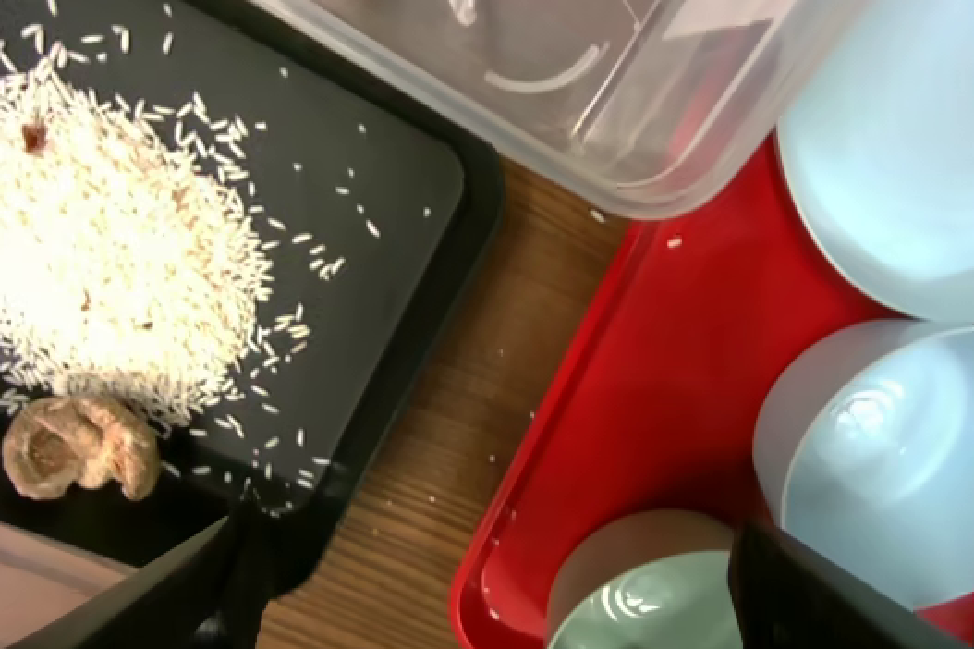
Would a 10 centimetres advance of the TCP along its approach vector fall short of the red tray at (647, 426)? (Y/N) Y.
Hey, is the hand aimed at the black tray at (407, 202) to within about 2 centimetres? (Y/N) N.
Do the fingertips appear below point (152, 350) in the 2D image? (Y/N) Y.
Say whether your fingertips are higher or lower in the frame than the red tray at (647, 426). Lower.
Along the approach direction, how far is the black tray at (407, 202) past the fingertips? Around 0.142 metres.
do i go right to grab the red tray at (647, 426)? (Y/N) Y.
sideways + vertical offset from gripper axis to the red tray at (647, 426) Right 0.062 metres / down 0.074 metres.
